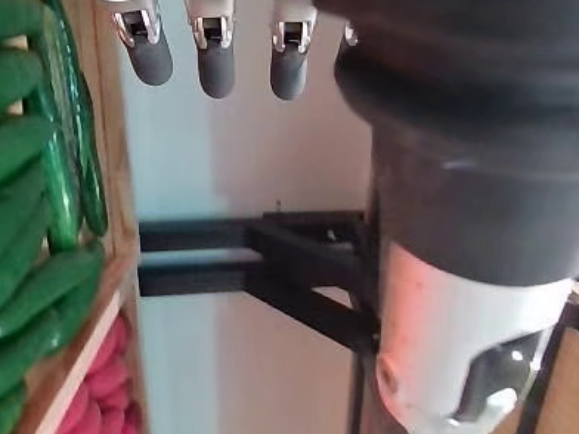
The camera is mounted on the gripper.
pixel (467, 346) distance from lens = 8.2 centimetres
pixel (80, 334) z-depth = 50.3 centimetres
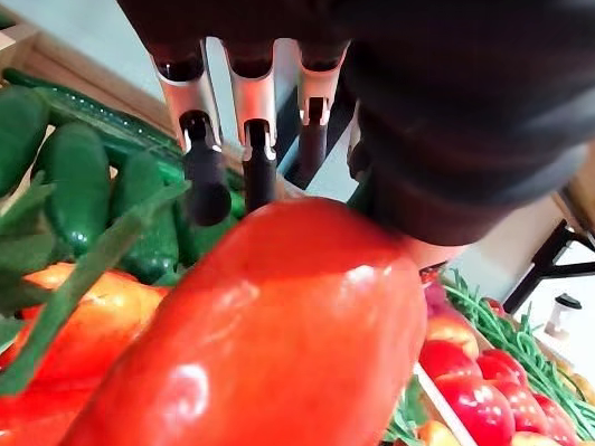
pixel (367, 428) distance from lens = 8.5 centimetres
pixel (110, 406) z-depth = 7.1 centimetres
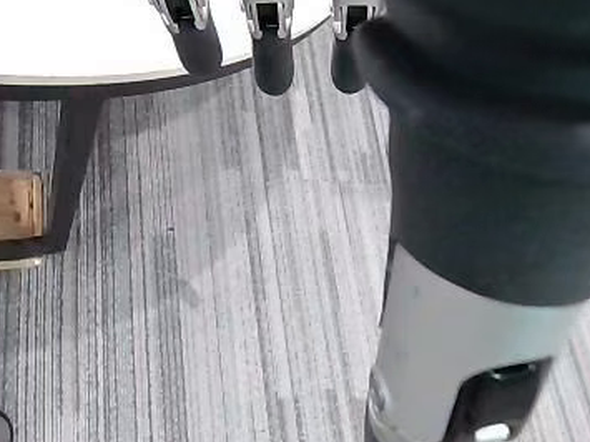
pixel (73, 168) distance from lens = 40.3 centimetres
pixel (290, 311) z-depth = 70.9 centimetres
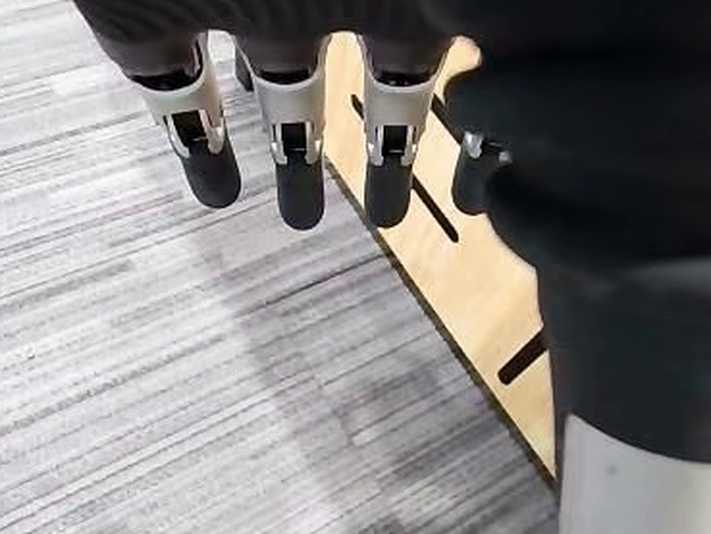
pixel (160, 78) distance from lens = 13.0 centimetres
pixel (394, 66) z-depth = 14.0 centimetres
